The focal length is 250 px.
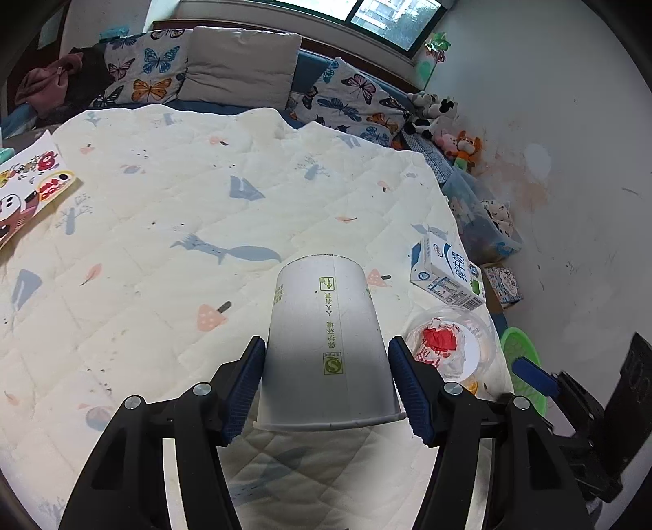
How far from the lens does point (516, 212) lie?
93.8 centimetres

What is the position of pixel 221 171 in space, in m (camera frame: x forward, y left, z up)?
(0.268, 0.125, 0.128)

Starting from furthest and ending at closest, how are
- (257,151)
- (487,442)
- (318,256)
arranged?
(257,151) → (487,442) → (318,256)

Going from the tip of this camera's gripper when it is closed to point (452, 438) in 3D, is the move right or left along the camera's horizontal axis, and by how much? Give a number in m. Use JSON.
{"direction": "right", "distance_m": 0.035}

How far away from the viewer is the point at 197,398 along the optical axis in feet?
0.216

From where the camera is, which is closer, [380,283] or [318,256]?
[318,256]

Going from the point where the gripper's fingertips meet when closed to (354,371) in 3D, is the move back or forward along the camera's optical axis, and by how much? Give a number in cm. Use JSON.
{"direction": "back", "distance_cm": 3.7}

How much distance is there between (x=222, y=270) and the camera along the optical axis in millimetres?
207

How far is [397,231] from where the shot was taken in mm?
346

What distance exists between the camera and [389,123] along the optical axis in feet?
4.129

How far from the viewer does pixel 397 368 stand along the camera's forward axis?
3.95 inches

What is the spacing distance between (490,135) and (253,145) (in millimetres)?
1409

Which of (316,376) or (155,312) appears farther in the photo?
(155,312)

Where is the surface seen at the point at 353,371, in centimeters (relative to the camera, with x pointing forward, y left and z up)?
(9.4, -1.1, -3.7)

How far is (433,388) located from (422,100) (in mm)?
1779

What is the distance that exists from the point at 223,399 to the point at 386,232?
11.98 inches

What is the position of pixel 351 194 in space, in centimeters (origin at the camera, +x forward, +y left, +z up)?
(34.6, -3.8, 11.8)

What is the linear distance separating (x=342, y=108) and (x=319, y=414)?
57.21 inches

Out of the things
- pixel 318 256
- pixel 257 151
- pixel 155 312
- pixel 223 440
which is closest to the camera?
pixel 223 440

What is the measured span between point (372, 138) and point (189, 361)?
1395 mm

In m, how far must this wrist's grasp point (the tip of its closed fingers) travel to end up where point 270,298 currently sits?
0.097

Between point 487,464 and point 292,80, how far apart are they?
5.313ft

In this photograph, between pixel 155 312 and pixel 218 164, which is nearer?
pixel 155 312

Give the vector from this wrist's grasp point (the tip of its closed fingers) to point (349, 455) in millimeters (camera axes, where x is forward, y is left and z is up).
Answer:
(34, -20, -109)

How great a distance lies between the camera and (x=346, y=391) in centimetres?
8.9

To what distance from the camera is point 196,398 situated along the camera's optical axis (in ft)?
0.215

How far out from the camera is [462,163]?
1159 millimetres
